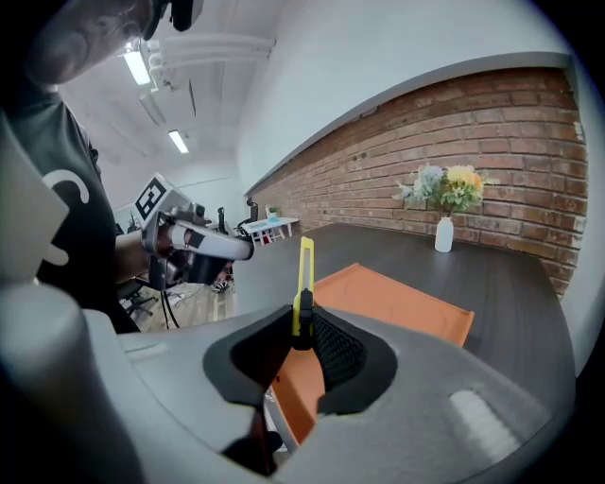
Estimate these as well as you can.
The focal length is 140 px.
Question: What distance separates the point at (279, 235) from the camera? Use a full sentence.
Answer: The scene depth at the point at (279, 235) is 172.9 cm.

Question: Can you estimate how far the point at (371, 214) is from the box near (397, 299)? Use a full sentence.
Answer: The segment joining the box near (397, 299) and the point at (371, 214) has a length of 70.3 cm.

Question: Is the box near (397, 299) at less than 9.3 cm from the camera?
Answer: no

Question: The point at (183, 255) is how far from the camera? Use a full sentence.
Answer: The estimated depth of the point at (183, 255) from the camera is 18.4 cm.

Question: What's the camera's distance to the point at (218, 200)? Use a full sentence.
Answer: The point at (218, 200) appears at a camera distance of 399.1 cm.

